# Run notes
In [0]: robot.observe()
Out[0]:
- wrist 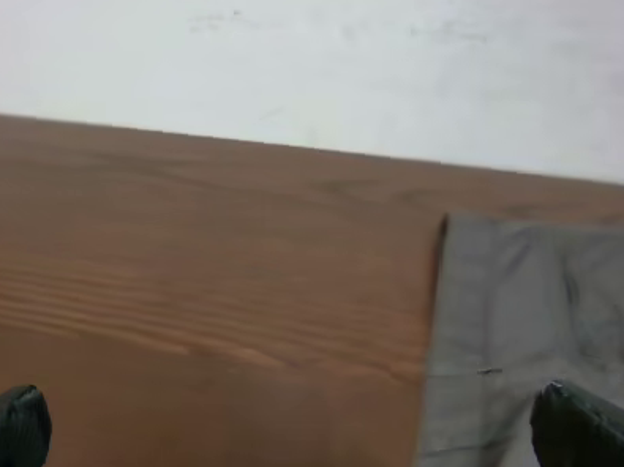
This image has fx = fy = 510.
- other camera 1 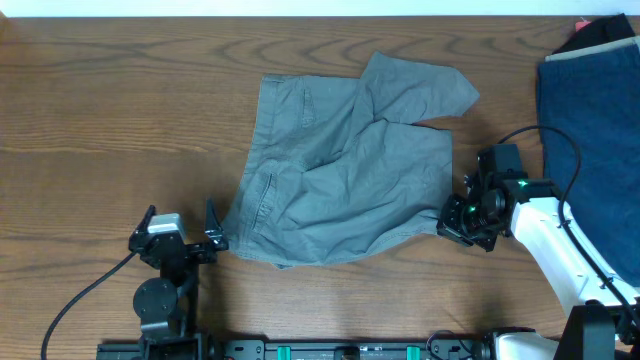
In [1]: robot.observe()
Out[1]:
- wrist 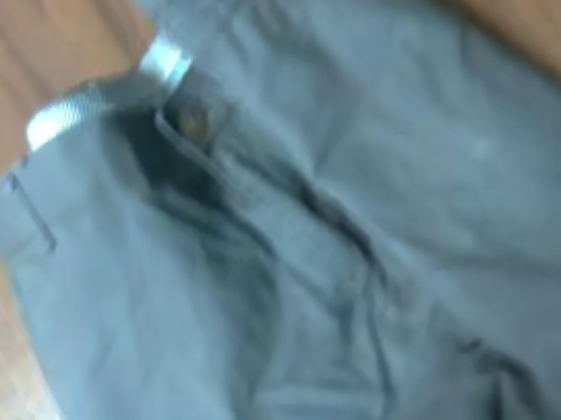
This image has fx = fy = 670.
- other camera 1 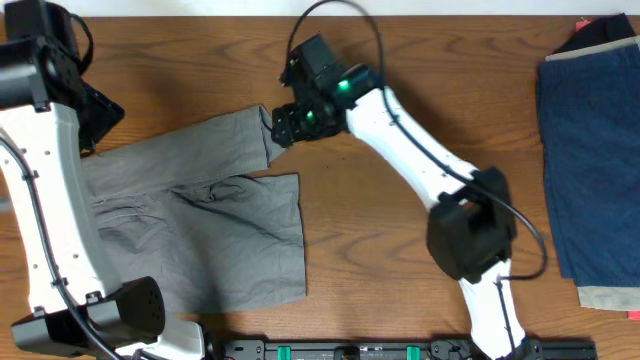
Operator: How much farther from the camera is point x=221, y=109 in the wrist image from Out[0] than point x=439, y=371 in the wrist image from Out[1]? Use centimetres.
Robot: 22.7cm
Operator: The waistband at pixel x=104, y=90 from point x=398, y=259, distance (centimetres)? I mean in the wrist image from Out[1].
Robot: approx. 18.4cm
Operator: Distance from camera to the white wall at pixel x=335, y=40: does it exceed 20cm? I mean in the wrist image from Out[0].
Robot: yes
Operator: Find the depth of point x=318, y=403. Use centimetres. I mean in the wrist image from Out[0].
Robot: approx. 30.3cm
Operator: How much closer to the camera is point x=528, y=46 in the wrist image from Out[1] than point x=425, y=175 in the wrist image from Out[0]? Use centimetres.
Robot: 20.1cm
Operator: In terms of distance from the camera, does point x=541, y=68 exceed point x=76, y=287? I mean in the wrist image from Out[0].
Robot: yes
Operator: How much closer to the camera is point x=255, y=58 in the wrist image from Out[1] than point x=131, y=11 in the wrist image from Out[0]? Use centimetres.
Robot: 17.9cm
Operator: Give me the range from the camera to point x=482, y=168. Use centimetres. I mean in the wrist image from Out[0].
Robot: approx. 61.0cm
